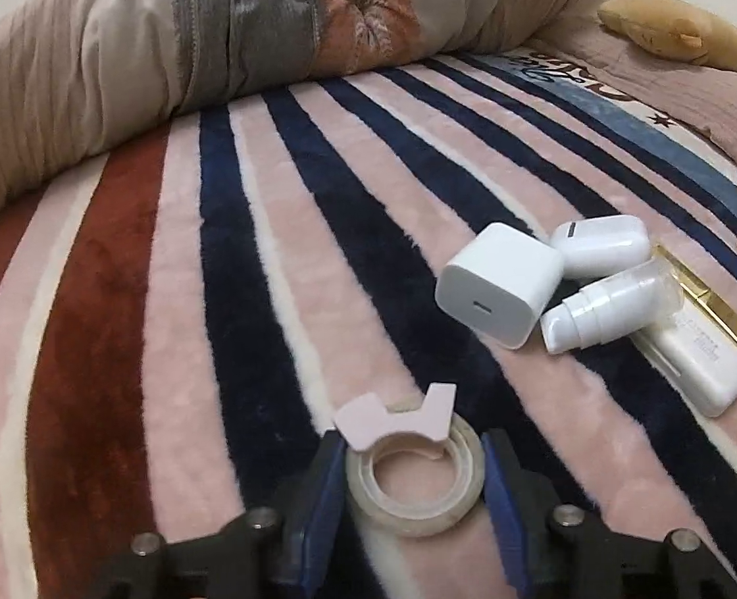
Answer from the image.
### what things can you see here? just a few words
tape roll, charger, small white case, clear-capped bottle, bedding

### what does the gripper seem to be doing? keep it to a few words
picking up or placing a tape roll

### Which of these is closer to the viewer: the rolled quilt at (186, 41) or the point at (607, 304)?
The point at (607, 304)

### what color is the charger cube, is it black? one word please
white

